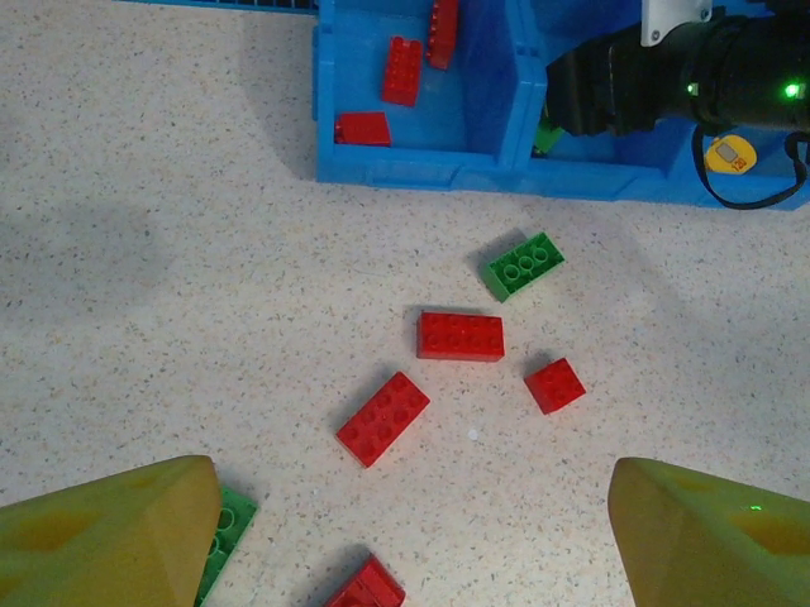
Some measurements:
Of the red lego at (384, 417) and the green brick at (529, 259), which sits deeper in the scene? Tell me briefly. I think the green brick.
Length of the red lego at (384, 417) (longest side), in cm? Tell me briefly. Estimated 6.1 centimetres.
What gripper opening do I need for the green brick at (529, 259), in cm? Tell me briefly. Probably around 3.1 centimetres.
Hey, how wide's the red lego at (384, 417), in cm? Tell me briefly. Best guess: 3.0 centimetres.
